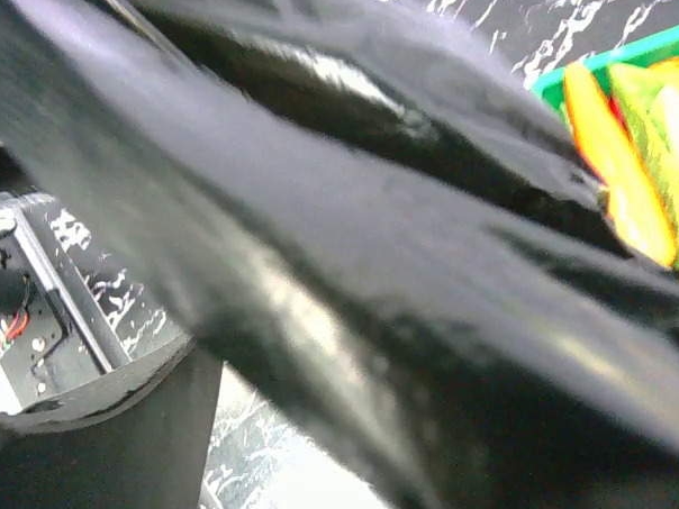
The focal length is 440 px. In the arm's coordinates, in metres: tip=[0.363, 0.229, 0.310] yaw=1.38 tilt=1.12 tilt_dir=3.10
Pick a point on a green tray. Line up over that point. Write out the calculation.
Green tray: pixel (661, 46)
Going straight down, the gripper lands at: (413, 356)
Gap right in the image ≈ 0.215 m
Gap up in the image ≈ 0.236 m
Image right, in the arm's axes = (cos(yaw), sin(yaw)) = (cos(1.38), sin(1.38)) = (0.190, 0.982)
Image up, in the arm's axes = (-sin(yaw), cos(yaw)) = (-0.982, 0.190)
Move = gap right × image right + gap up × image up = 0.215 × (0.190, 0.982) + 0.236 × (-0.982, 0.190) = (-0.191, 0.256) m
Target = tip + move = (0.363, 0.229) + (-0.191, 0.256) = (0.172, 0.485) m
Distance to move = √((-0.191)² + 0.256²) = 0.319 m
Lined up already (within 0.02 m)? 0.319 ≥ 0.02, so no
